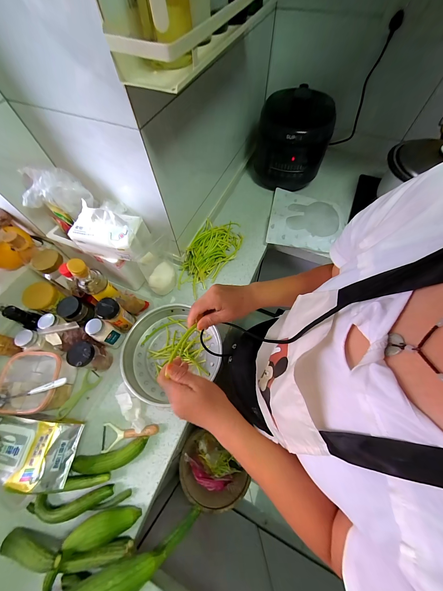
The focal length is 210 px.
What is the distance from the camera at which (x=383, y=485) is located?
162mm

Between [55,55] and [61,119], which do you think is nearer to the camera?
[55,55]

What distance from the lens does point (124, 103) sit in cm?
35.1

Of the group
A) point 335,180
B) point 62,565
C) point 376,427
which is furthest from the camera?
point 335,180

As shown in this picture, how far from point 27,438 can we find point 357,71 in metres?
1.498

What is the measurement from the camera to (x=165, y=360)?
1.962 feet

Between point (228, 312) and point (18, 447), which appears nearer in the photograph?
point (228, 312)

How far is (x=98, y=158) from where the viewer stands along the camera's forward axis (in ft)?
1.617

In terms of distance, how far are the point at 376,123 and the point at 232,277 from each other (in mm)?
833

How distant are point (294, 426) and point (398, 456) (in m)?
0.105

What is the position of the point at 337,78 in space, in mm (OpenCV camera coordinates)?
(468, -875, 855)

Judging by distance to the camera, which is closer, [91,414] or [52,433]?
[52,433]

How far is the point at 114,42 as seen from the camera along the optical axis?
0.279m

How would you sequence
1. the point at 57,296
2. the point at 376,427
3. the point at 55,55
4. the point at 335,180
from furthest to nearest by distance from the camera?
the point at 335,180 > the point at 57,296 > the point at 55,55 > the point at 376,427

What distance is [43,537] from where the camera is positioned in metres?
0.438

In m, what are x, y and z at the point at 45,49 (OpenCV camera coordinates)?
(-0.279, -0.391, 0.336)

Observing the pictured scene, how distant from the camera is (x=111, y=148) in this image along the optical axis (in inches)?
18.00

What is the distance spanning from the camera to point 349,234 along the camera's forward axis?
28.5 cm

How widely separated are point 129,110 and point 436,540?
59.3 cm

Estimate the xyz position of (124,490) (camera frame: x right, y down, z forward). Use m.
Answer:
(-0.216, 0.432, 0.470)

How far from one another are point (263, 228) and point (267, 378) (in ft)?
2.097

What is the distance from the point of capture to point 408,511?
5.75 inches

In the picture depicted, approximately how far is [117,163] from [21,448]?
640mm
